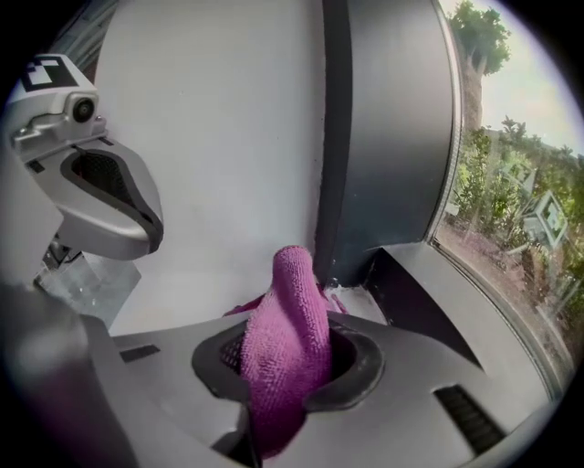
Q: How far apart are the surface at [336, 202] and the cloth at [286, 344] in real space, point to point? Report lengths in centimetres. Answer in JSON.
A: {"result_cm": 9.0}
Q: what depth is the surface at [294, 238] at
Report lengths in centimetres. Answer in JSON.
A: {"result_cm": 14.4}
